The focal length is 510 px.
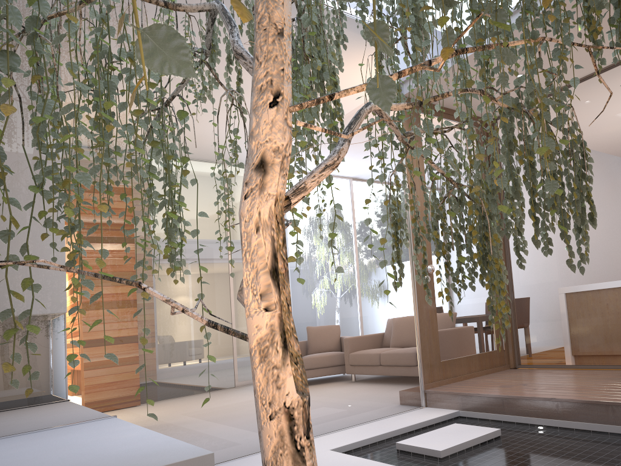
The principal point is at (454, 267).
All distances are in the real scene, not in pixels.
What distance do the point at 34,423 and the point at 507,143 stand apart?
102 inches

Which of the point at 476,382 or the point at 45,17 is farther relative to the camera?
the point at 476,382

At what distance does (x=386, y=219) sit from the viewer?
5.54ft

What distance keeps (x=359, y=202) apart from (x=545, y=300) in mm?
1908

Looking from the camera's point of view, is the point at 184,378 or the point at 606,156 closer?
the point at 184,378

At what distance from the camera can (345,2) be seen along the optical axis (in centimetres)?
183

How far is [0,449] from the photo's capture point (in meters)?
2.09

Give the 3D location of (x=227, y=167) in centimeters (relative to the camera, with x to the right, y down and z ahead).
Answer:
(-145, -63, 323)

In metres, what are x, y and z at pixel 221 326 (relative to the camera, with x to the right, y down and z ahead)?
(-0.46, 0.12, 1.02)

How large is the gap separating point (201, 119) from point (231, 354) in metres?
1.47

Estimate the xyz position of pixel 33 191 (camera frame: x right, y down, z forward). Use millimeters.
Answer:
(-1098, -198, 1325)

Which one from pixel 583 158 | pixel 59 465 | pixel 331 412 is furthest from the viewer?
pixel 331 412

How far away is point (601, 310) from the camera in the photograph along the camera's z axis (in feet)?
13.9

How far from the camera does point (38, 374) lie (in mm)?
1320

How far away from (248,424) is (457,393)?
4.80 ft

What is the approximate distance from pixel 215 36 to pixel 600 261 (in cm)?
326

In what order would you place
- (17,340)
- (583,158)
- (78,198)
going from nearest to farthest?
(78,198) < (583,158) < (17,340)

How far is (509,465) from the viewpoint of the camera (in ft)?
8.43

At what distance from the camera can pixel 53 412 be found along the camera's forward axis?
2.50 meters

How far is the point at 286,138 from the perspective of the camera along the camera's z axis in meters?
0.97

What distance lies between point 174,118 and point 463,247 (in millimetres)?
2328

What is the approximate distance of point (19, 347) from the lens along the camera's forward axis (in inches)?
96.1
